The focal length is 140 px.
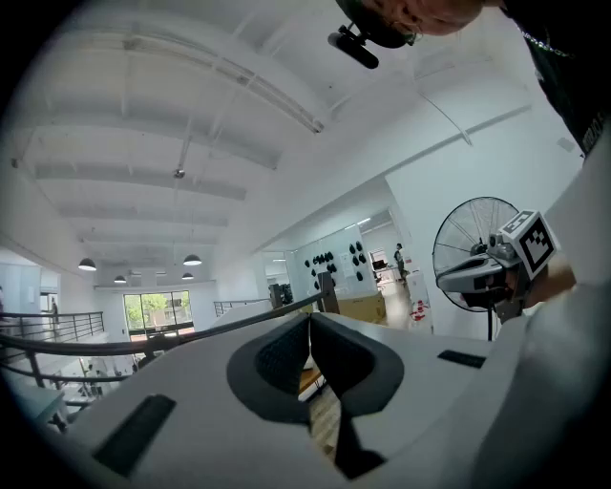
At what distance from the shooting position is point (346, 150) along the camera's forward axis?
1678 millimetres

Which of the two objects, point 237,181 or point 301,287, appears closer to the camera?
point 237,181

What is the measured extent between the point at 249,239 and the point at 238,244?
0.727m

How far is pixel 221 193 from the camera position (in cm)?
312.5

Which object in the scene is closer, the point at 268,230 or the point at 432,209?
the point at 432,209

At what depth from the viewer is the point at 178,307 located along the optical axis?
14.266ft

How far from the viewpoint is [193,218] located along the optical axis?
141.66 inches

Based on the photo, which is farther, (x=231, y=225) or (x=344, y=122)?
(x=231, y=225)

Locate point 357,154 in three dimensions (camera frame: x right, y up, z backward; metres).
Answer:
(0.631, 1.113, -1.579)

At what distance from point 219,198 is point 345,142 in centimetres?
327.8

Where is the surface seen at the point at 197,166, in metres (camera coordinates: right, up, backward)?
(-2.193, 1.533, -2.269)

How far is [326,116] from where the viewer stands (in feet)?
5.473

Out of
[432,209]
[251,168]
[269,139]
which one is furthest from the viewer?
[251,168]

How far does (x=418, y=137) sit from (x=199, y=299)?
7756 mm

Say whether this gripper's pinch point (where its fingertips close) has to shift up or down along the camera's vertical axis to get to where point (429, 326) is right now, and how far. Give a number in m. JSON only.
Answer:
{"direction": "down", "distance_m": 0.859}

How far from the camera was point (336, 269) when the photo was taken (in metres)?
3.922

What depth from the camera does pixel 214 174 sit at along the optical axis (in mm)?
2636

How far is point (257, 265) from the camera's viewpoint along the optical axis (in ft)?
12.690

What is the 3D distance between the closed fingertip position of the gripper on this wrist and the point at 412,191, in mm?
1674

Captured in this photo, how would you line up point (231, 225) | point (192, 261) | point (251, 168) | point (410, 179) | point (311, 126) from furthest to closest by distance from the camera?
point (231, 225) → point (192, 261) → point (251, 168) → point (311, 126) → point (410, 179)

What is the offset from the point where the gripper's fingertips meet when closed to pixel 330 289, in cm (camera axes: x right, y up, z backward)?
(32.6, -60.3, -184.3)

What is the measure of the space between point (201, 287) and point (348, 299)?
5875mm

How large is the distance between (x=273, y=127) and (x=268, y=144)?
372 millimetres

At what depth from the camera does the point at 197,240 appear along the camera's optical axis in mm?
4487

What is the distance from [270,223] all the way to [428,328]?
9.523ft

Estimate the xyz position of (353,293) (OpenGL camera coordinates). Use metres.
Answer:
(1.214, -1.315, -3.535)

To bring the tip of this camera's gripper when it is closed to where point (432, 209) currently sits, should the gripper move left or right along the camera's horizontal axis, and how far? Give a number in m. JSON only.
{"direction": "right", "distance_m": 1.222}
